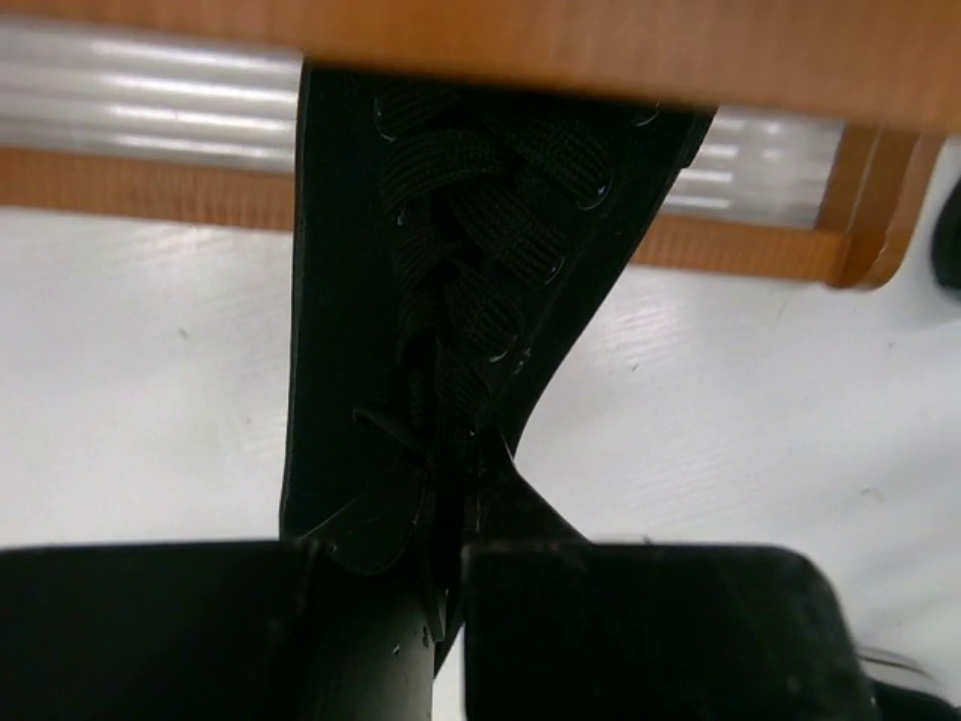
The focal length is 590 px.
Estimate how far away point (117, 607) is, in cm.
3.2
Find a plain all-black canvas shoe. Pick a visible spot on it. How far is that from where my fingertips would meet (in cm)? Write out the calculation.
Where the fingertips would meet: at (461, 433), depth ≈ 14.9 cm
Plain all-black canvas shoe: at (472, 218), depth ≈ 10.8 cm
Ahead = object depth - fingertip depth = 10.8 - 14.9 = -4.1 cm
Right of the fingertips ≈ 0.4 cm
Down from the fingertips ≈ -4.4 cm
Distance = √(ahead² + right² + down²) = √((-4.1)² + 0.4² + (-4.4)²) = 6.0 cm
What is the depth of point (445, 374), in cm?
11.8
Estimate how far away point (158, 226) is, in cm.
22.5
